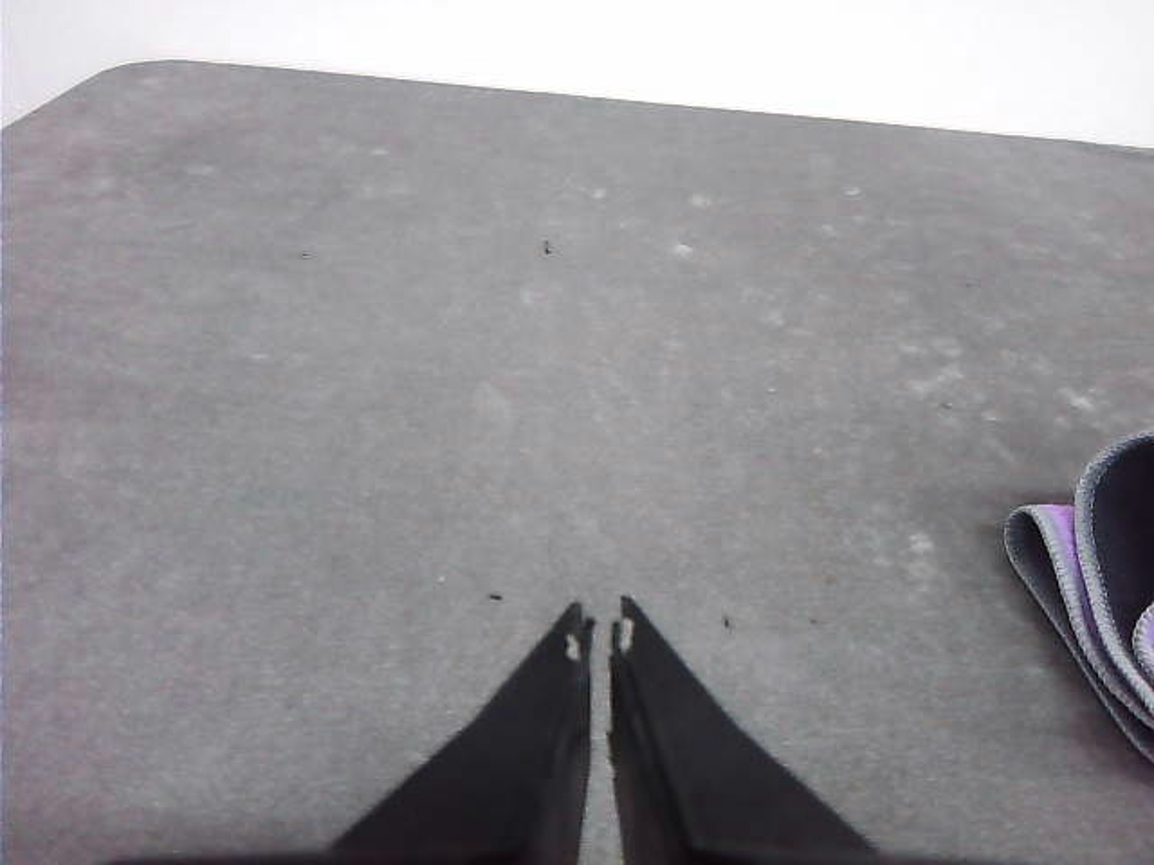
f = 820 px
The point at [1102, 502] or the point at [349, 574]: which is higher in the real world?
The point at [1102, 502]
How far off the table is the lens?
202 millimeters
